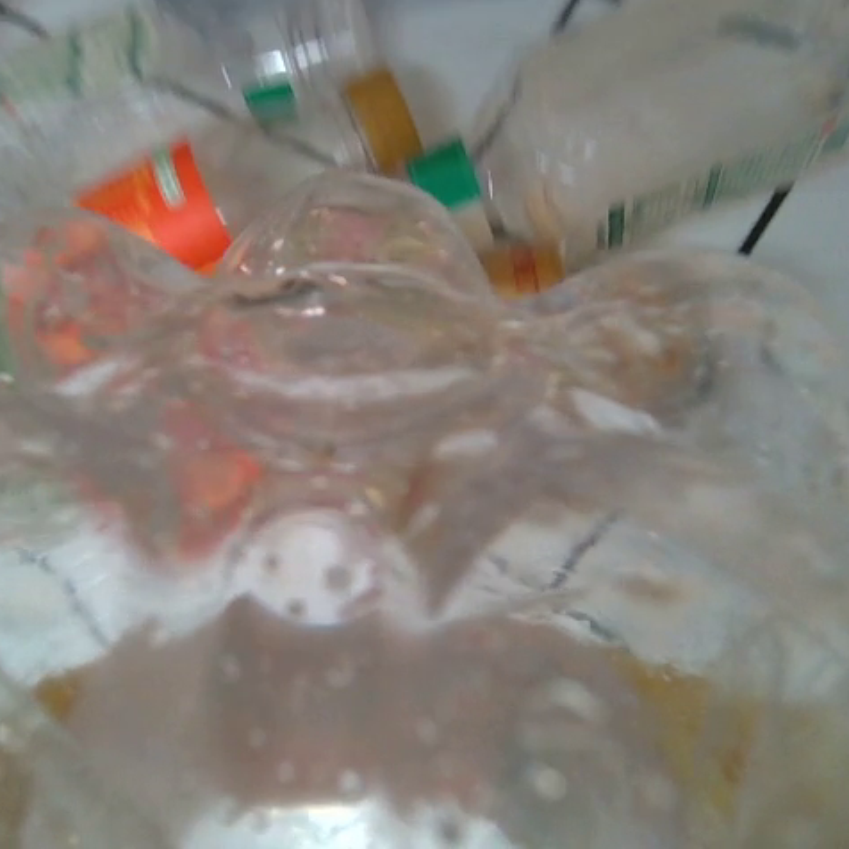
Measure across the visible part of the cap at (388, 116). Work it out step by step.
Real size: about 1.8 cm
Opposite edges: (361, 129), (409, 107)
Apparent size = sqrt((409 - 361)^2 + (129 - 107)^2) = 53 px
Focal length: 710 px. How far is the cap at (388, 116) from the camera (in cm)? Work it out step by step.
Depth = focal length * real size / apparent size = 710 * 1.8 / 53 = 24.1 cm
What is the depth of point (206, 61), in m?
0.276
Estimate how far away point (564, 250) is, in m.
0.241
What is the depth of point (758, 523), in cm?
13.1
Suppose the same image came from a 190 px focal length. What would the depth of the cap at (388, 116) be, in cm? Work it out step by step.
Depth = focal length * real size / apparent size = 190 * 1.8 / 53 = 6.5 cm
